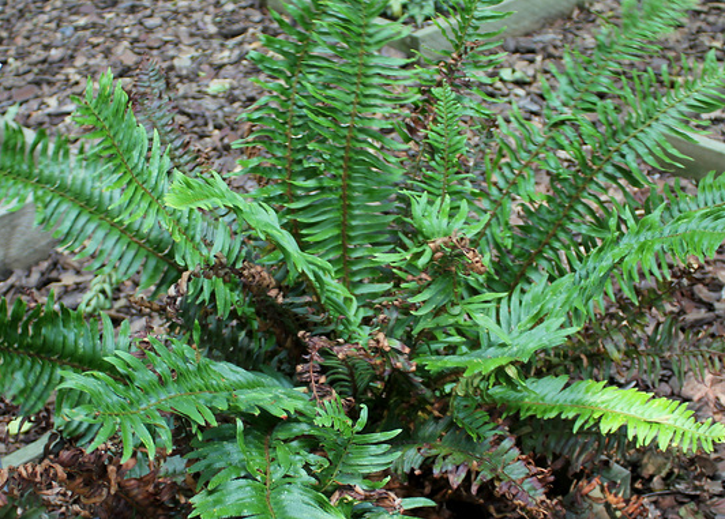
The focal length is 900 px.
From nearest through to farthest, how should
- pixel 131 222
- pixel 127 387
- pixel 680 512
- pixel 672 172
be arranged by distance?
1. pixel 127 387
2. pixel 131 222
3. pixel 680 512
4. pixel 672 172

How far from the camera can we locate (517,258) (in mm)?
2129

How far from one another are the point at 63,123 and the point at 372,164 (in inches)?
83.7

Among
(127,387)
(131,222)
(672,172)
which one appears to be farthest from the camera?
(672,172)

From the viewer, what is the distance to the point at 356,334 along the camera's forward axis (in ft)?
6.09

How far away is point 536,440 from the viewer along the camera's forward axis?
1.92 meters

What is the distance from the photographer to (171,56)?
160 inches

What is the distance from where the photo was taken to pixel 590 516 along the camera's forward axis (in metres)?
2.11

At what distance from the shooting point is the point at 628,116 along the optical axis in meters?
2.11

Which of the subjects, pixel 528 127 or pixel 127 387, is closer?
pixel 127 387

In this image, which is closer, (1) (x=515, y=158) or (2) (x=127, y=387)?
(2) (x=127, y=387)

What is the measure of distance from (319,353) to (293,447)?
0.81 ft

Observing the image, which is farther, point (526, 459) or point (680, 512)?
point (680, 512)

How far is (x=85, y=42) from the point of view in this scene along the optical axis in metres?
4.24

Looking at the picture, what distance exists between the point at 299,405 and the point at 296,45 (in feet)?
2.80

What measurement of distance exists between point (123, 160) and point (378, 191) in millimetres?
556

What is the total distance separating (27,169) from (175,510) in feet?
2.56

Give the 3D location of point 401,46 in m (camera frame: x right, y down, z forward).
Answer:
(0.17, -0.93, 4.01)

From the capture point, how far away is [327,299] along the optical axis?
1823 millimetres

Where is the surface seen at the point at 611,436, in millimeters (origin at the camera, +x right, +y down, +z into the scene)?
(536, 382, 1944)

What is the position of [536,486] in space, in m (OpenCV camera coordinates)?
(0.33, 0.43, 1.68)

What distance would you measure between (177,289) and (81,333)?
0.68 ft

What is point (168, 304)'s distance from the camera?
6.17 feet
